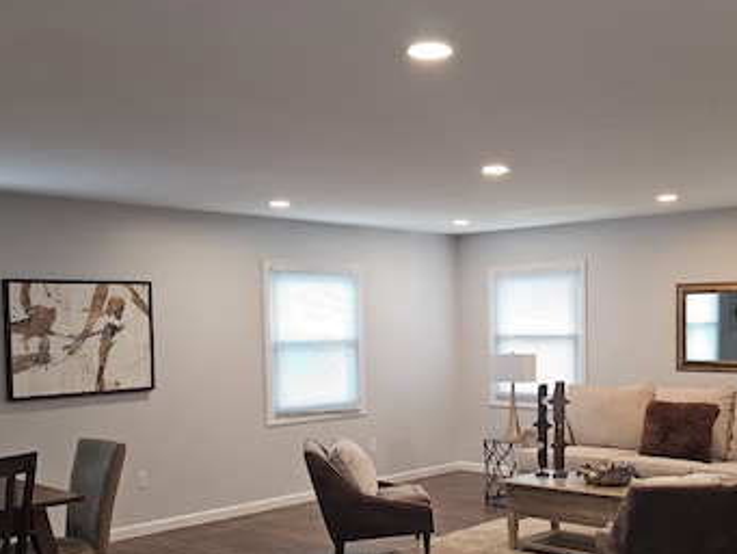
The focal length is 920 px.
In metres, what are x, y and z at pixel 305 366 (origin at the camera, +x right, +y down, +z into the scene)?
(-0.54, 0.78, 7.95)

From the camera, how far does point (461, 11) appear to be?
2675 millimetres

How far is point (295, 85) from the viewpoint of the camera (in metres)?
3.48

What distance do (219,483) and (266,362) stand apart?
41.6 inches

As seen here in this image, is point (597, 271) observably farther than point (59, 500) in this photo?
Yes

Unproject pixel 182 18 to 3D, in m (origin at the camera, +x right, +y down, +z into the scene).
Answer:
(-0.53, -0.73, 2.74)

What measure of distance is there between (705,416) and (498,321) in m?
2.74

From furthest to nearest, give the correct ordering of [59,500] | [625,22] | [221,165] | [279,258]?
[279,258] → [221,165] → [59,500] → [625,22]

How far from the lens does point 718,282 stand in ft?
24.1

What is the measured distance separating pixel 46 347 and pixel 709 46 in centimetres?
481

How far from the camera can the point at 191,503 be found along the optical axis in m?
7.03

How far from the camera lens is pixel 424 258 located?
9.06m

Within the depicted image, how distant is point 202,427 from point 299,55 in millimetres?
4617

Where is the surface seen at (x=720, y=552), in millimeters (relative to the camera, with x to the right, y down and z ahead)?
(1621, 1266, 4085)

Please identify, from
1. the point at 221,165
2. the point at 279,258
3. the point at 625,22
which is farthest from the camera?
the point at 279,258

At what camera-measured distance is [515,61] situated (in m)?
3.16

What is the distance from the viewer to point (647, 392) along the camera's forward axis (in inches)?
286

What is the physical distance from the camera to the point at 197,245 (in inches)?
286

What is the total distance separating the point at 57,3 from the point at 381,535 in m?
3.72

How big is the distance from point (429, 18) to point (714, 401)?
5093 millimetres

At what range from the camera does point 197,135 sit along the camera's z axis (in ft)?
14.3

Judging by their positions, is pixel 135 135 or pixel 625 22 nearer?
pixel 625 22

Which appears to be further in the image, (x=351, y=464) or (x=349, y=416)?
(x=349, y=416)
